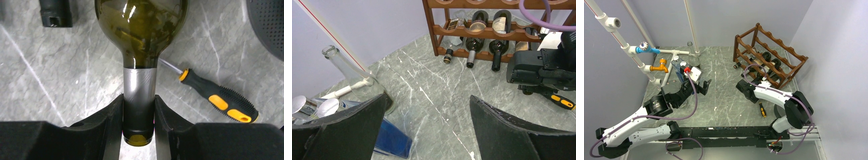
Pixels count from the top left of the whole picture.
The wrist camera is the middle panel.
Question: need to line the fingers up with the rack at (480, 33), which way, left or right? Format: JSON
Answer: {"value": "right"}

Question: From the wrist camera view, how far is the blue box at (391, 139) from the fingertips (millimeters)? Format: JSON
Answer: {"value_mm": 237}

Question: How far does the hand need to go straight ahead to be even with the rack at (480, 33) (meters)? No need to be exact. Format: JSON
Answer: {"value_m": 0.37}

